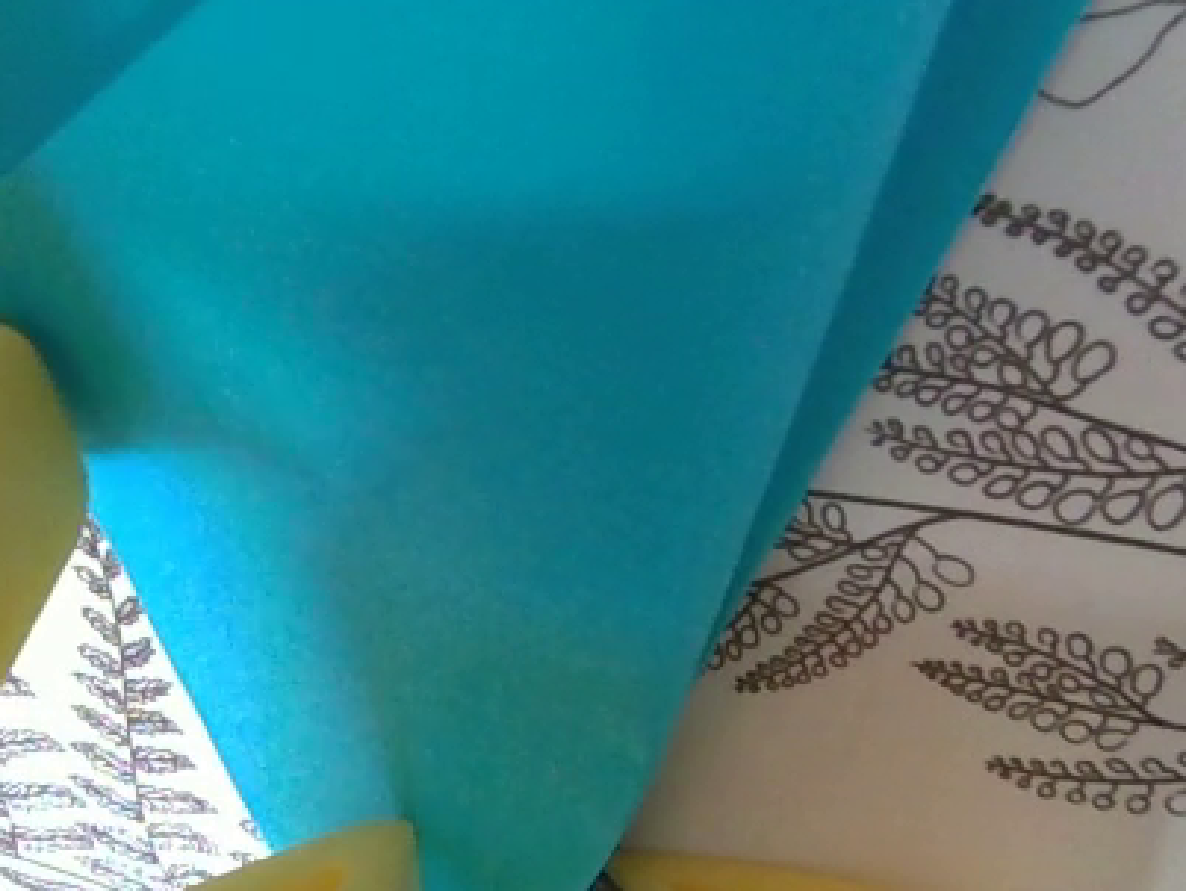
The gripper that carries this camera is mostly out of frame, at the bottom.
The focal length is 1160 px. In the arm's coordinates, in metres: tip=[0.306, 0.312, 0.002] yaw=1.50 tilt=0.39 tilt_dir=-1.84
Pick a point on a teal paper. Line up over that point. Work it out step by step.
Teal paper: pixel (458, 246)
Where the gripper would land: (524, 868)
Error right in the picture ≈ 0.000 m
Error up in the picture ≈ 0.052 m
Picture right, in the arm's axes = (cos(yaw), sin(yaw)) = (cos(1.50), sin(1.50)) = (0.071, 0.997)
Picture up, in the arm's axes = (-sin(yaw), cos(yaw)) = (-0.997, 0.071)
Move = error right * picture right + error up * picture up = 0.000 * (0.071, 0.997) + 0.052 * (-0.997, 0.071) = (-0.052, 0.004) m
Target = tip + move = (0.306, 0.312) + (-0.052, 0.004) = (0.254, 0.316) m
Distance to move = sqrt((-0.052)^2 + 0.004^2) = 0.052 m
Lined up to begin with (within 0.02 m)? 0.052 >= 0.02, so no
